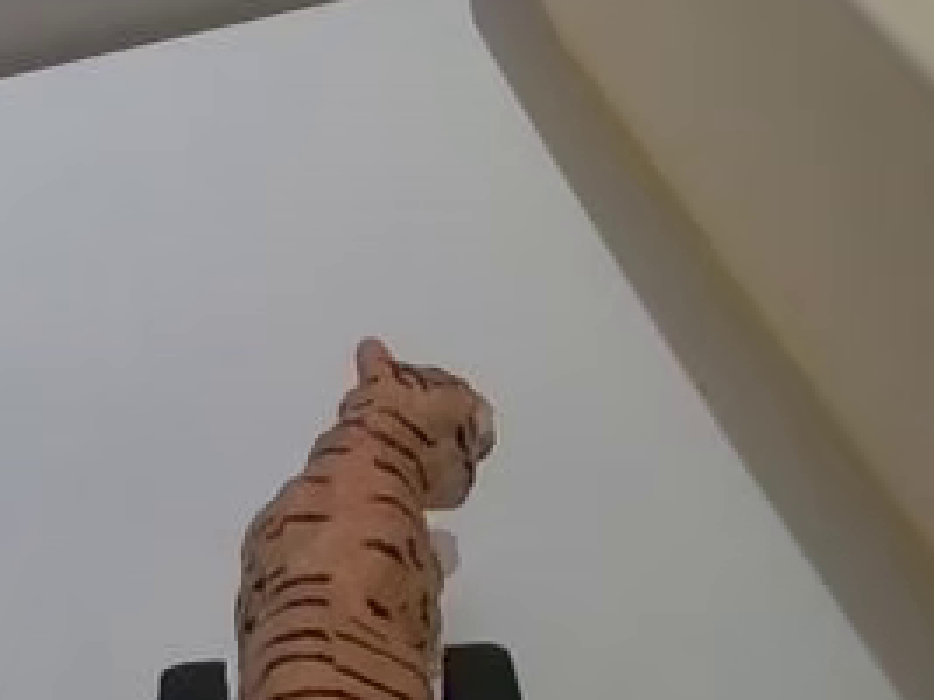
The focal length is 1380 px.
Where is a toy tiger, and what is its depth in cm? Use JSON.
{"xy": [362, 547], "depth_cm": 16.1}
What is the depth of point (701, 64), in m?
0.226
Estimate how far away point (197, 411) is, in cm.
23.5
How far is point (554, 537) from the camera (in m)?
0.219
